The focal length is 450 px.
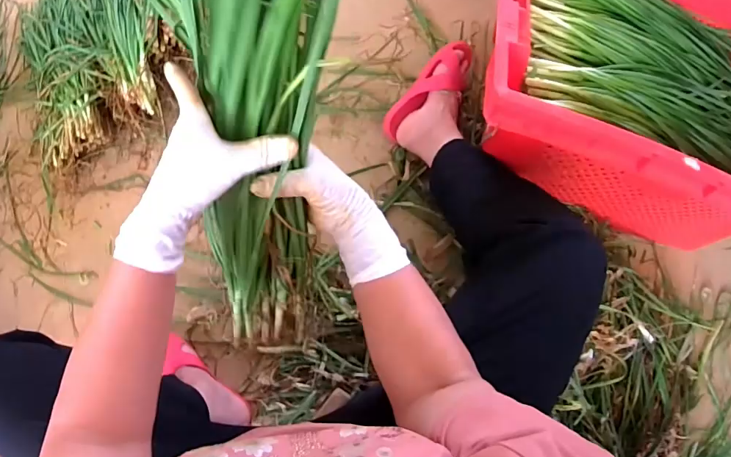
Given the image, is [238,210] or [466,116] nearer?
[238,210]

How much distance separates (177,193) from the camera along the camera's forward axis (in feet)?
1.025

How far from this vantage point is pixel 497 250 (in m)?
0.520

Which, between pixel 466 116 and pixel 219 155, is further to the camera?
pixel 466 116

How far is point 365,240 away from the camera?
42.5 centimetres

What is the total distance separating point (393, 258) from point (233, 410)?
37.9 cm

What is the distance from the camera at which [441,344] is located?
39.2 cm

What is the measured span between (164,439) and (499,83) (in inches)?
23.53

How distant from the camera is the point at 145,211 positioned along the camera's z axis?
12.19 inches

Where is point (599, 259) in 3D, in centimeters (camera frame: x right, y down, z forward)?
(28.2, 4.5, 48.4)

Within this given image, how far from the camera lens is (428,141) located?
0.746 meters

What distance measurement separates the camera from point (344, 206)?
0.418 m

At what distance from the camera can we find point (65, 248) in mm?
741

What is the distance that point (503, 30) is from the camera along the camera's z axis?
1.733 ft

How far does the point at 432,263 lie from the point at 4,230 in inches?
33.89

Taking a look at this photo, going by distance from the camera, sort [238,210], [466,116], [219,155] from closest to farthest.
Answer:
[219,155] < [238,210] < [466,116]

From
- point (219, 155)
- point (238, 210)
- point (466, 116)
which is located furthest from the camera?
point (466, 116)

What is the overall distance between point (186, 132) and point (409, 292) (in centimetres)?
24.0

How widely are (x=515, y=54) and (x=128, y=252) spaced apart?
1.610 feet

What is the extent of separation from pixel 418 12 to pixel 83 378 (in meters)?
0.905

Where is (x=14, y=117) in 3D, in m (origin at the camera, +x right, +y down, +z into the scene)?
(-0.818, -0.247, 0.804)

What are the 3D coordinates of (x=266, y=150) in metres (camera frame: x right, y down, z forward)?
(-0.075, -0.059, 0.336)
